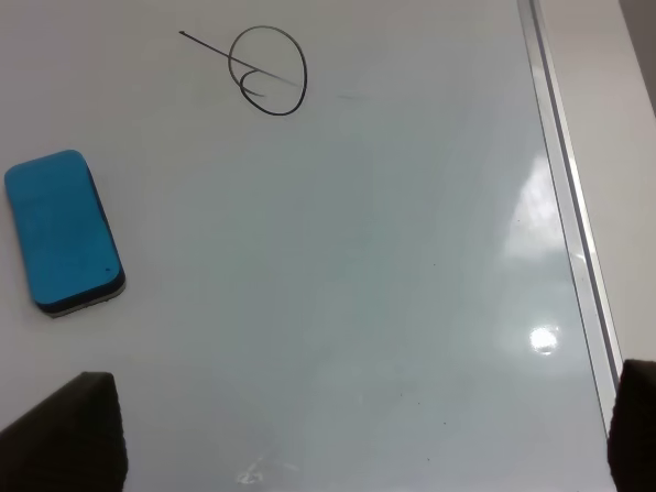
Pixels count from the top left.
Which of these is nearer to the robot's fingertips: the eraser at <62, 231> or the notes at <265, 72>?
=> The eraser.
